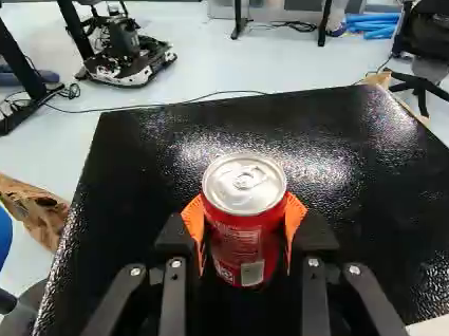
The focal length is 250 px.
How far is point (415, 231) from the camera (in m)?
0.249
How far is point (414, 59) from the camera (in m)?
1.698
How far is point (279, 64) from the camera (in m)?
2.201
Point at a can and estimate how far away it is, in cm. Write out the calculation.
Pixel: (243, 183)
Opposite edges: (207, 220), (281, 220)
Apparent span = 281 - 207 = 74 px
Actual span ≈ 4.8 cm
Depth = focal length * actual span / apparent span = 250 * 4.8 / 74 = 16.2 cm
